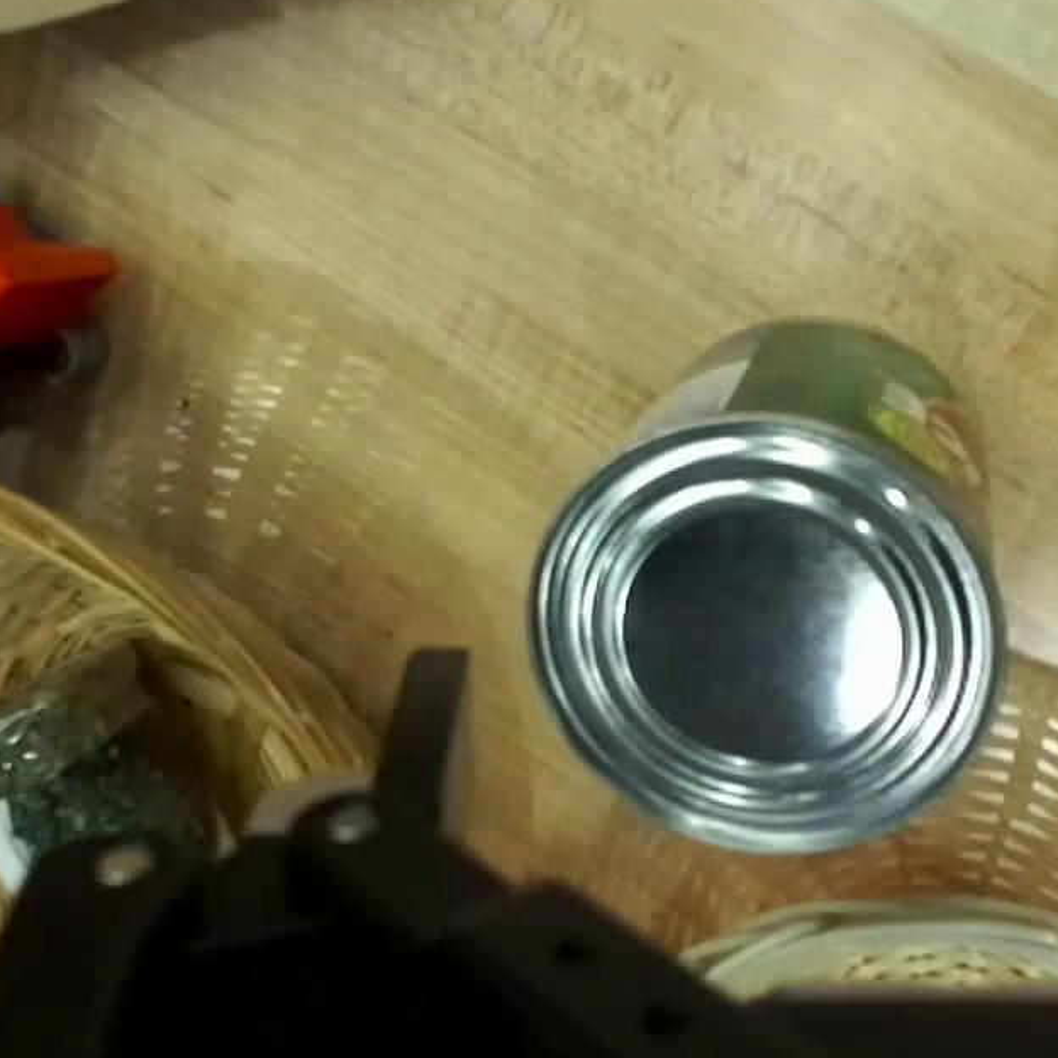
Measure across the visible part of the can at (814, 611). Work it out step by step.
Physical size ≈ 6.1 cm
Endpoints: (628, 446), (973, 752)
Size in the image = √((973 − 628)² + (752 − 446)²) = 461 px
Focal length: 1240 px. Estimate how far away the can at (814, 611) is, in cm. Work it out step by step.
Depth = focal length × physical size ÷ size in the image = 1240 × 6.1 ÷ 461 = 16.4 cm
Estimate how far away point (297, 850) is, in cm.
11.0
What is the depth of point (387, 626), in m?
0.281
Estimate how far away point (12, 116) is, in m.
0.262
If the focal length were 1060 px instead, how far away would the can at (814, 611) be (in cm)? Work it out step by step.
Depth = focal length × physical size ÷ size in the image = 1060 × 6.1 ÷ 461 = 14.0 cm
